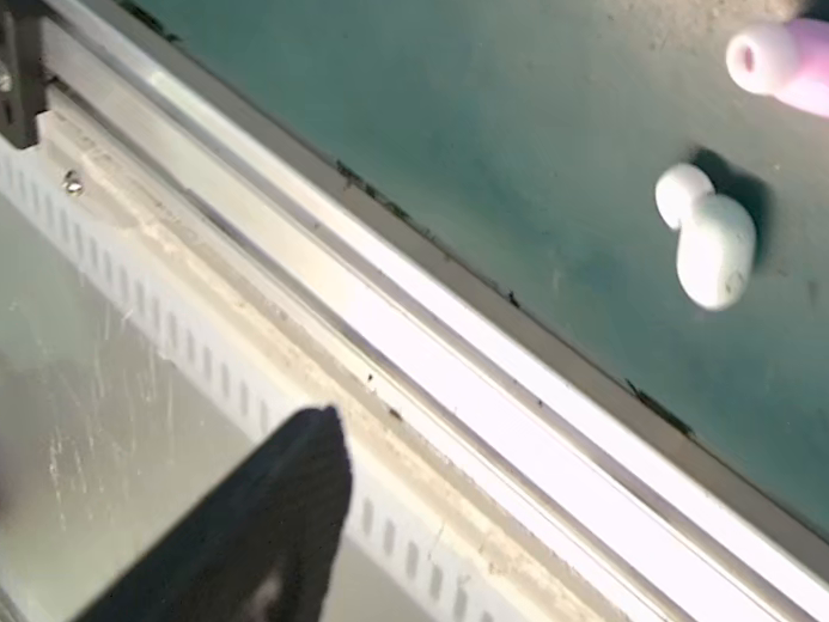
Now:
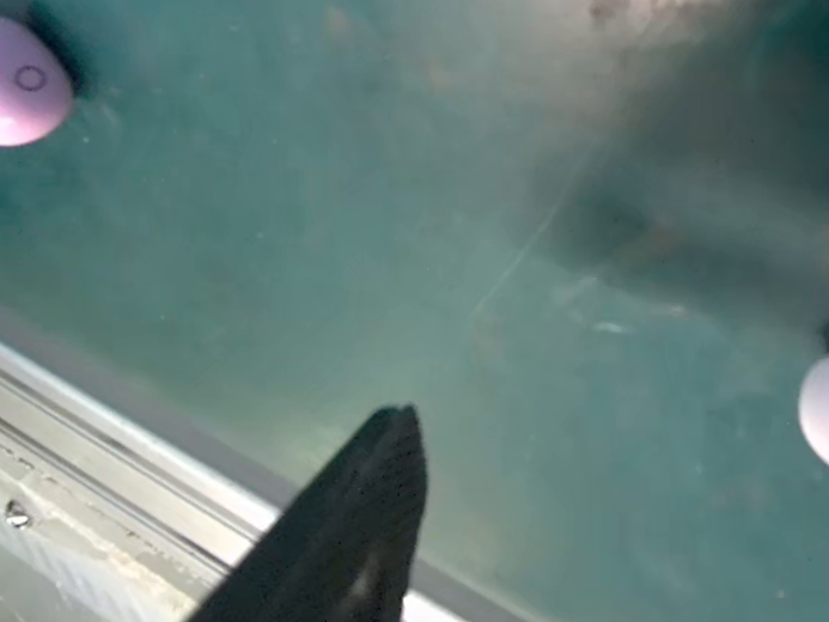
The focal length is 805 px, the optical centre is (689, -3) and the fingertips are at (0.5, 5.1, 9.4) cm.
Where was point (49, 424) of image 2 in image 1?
[123, 98]
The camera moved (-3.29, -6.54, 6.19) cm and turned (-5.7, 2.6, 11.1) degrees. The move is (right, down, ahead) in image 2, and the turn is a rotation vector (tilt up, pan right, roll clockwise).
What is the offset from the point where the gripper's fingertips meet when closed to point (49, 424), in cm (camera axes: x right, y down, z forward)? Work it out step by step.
Same point in image 1: (123, 98)
Lens distortion: small
With the camera's turn undone = (123, 98) rotated by (5.7, -2.6, -11.1) degrees = (99, 132)
Parallax in y = 132 - 424 = -292 px
Pixels from centre = 132 - (-3) = 135 px
Depth = (focal length * move down - pixels from centre * move ahead) / parallax = (805 * (-6.54) - 135 * 6.19) / (-292) = (-5264.7 - 835.65) / (-292) = -6100.35 / (-292) = 20.9 cm
Right of the camera ≈ -16.7 cm
Down from the camera ≈ 10.4 cm
From the fingertips = (right, down, depth) - fingertips = (-16.7, 10.4, 20.9) - (0.5, 5.1, 9.4) = (-17.2, 5.3, 11.5) cm
Is that point where the fingertips would close? no
